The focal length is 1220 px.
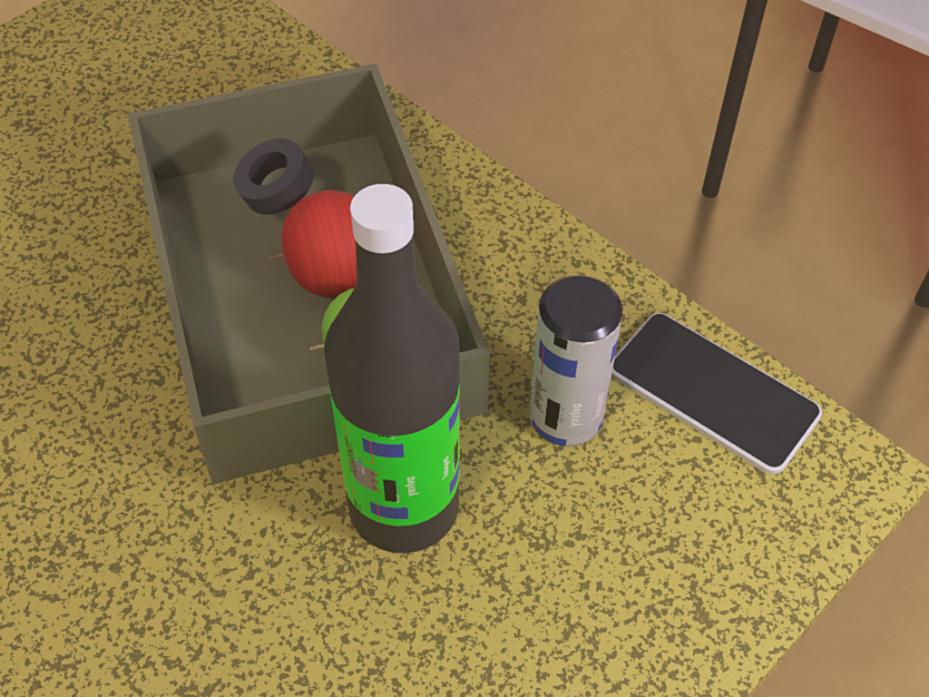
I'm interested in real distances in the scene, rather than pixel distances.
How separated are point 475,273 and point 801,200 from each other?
1.204 metres

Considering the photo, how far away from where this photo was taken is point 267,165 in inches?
36.59

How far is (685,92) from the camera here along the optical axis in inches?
84.95

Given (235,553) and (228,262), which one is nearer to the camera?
(235,553)

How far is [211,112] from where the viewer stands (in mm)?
964

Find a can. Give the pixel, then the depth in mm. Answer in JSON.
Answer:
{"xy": [573, 358], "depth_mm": 771}

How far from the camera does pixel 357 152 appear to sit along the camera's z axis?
1025mm

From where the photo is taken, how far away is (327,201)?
887mm

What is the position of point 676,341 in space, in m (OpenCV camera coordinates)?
(0.158, -0.005, 0.906)

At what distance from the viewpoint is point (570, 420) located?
0.830 meters

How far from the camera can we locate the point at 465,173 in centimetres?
101.6

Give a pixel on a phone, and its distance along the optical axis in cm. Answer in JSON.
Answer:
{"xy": [716, 393], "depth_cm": 87.9}

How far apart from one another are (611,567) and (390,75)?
152.7 cm

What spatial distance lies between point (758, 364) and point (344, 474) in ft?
1.082

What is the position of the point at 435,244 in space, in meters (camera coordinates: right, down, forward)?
(-0.021, -0.075, 0.881)

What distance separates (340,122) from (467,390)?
0.294 m

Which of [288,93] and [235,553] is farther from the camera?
[288,93]

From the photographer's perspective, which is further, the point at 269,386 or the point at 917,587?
the point at 917,587

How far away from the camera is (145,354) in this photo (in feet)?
2.976
